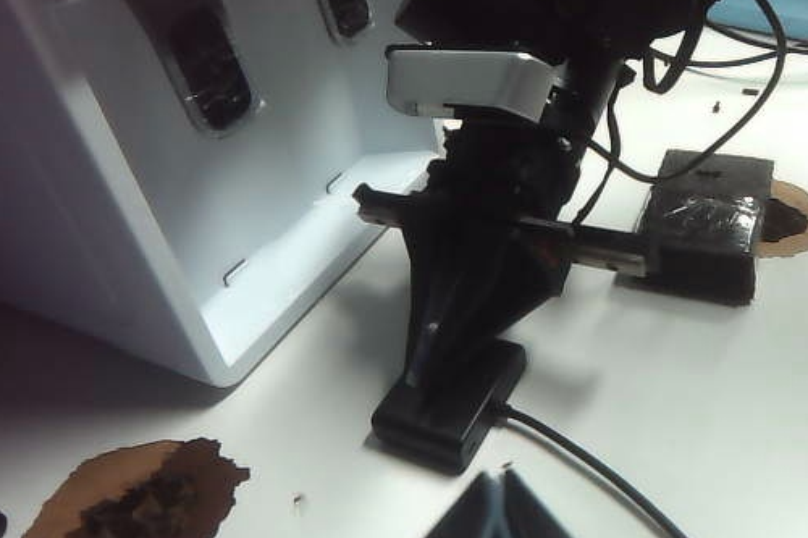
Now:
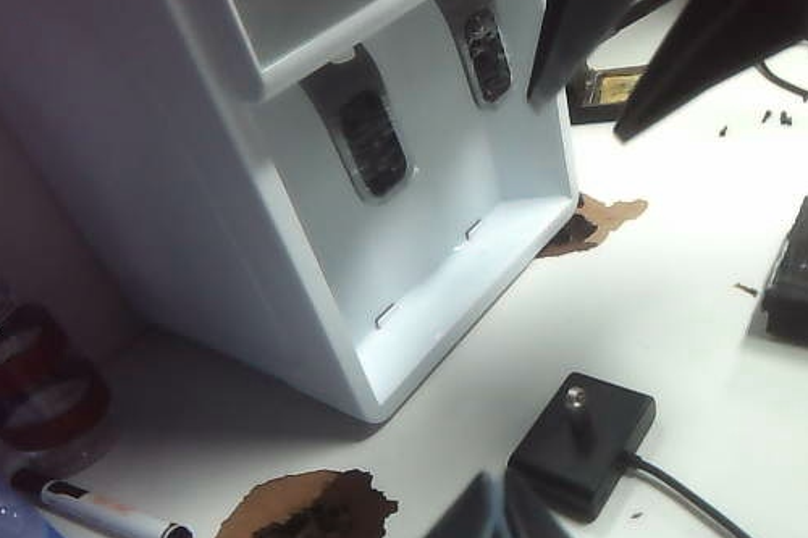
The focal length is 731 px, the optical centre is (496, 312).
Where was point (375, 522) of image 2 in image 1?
[224, 492]
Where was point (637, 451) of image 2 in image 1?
[508, 400]
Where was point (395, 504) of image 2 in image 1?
[246, 472]
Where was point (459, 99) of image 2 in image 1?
[313, 32]
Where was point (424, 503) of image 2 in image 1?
[279, 468]
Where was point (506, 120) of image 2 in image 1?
[366, 60]
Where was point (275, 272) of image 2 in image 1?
[95, 211]
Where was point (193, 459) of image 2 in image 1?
[8, 436]
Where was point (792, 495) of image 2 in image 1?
[658, 435]
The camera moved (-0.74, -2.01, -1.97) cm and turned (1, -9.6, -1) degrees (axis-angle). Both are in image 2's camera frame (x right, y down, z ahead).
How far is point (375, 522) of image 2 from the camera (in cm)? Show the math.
In image 1: (224, 492)
Lens distortion: small
Without the rotation = (224, 492) rotated by (-1, 9.6, 1) degrees = (353, 493)
Shift in y = 493 - 522 = -29 px
Pixels from centre = 493 - 312 = 181 px
Depth = (focal length * move down - pixels from centre * move ahead) / shift = (731 * (-2.01) - 181 * (-1.97)) / (-29) = (-1469.31 - (-356.57)) / (-29) = -1112.74 / (-29) = 38.4 cm
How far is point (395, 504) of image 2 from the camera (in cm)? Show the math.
In image 1: (246, 472)
Lens distortion: small
Without the rotation = (246, 472) rotated by (-1, 9.6, 1) degrees = (373, 475)
Shift in y = 475 - 504 = -29 px
Pixels from centre = 475 - 312 = 163 px
Depth = (focal length * move down - pixels from centre * move ahead) / shift = (731 * (-2.01) - 163 * (-1.97)) / (-29) = (-1469.31 - (-321.11)) / (-29) = -1148.2 / (-29) = 39.6 cm
